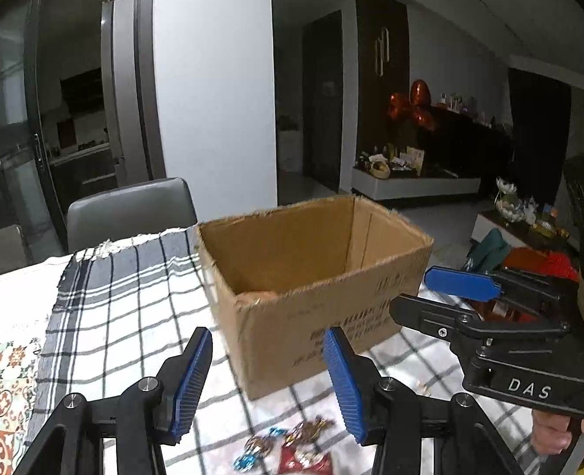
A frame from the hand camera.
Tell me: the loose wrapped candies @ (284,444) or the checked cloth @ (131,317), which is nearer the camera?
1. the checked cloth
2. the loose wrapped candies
2
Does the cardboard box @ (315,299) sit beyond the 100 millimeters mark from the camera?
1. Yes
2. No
1
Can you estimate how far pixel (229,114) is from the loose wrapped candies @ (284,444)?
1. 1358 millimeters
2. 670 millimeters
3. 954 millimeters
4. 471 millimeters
1
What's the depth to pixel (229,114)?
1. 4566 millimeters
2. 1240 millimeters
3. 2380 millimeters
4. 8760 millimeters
2
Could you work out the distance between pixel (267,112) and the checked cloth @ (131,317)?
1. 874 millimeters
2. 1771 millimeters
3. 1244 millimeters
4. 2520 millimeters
3
